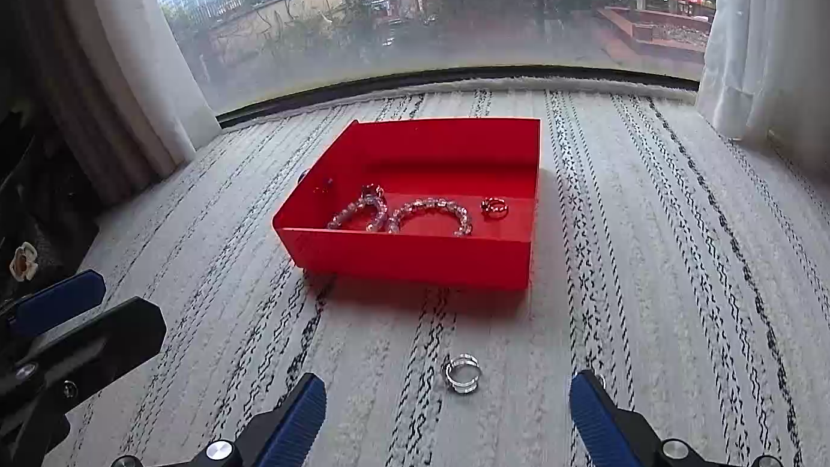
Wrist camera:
<question>What's the distance from my viewpoint to the red tray in cm?</question>
<answer>The scene depth at the red tray is 38.3 cm.</answer>
<question>From the camera, how far is the striped white rug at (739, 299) in cm?</question>
<answer>The distance from the camera to the striped white rug is 22.7 cm.</answer>
<question>Work out how far the striped white rug at (739, 299) is from the red tray at (466, 161). [cm]</question>
<answer>Going straight from the striped white rug at (739, 299) to the red tray at (466, 161) covers 30.0 cm.</answer>
<question>What would you say the width of the red tray is in cm?</question>
<answer>The red tray measures 21.8 cm across.</answer>
